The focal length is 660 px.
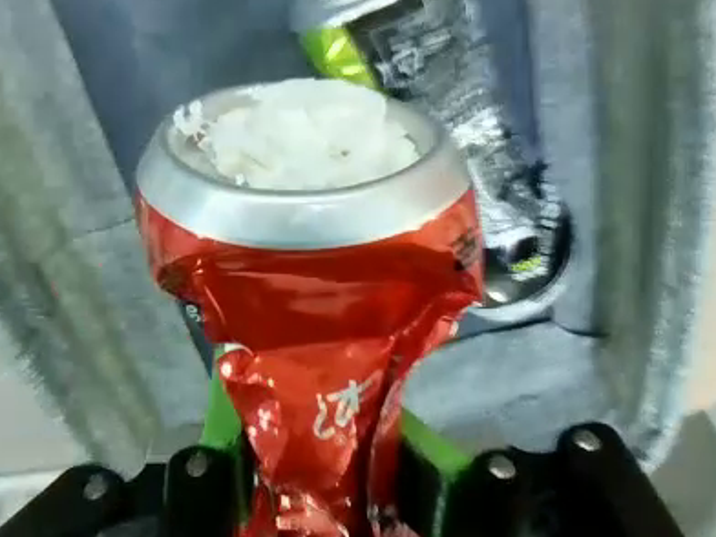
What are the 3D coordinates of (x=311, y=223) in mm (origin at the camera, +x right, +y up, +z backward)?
(-7, 7, -105)

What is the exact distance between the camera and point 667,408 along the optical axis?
0.24 metres

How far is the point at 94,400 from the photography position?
0.734ft

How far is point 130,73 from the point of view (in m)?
0.22

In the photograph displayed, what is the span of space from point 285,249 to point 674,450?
2.18 m

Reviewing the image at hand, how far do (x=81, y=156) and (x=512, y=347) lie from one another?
0.21 m

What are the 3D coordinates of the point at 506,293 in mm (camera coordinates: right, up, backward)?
(52, -9, -228)

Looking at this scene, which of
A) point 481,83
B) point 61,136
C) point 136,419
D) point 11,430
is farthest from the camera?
point 11,430

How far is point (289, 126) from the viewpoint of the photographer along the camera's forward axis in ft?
0.39

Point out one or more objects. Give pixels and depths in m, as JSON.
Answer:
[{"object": "red can", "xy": [307, 313], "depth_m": 0.110}]

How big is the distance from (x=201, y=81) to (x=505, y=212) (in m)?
0.11

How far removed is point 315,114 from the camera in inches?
4.84

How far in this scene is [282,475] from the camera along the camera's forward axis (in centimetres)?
11.0

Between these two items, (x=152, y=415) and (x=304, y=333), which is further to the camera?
(x=152, y=415)

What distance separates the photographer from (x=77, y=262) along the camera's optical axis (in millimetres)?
245

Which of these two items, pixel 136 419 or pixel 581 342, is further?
pixel 581 342

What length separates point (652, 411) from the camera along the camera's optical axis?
251 millimetres
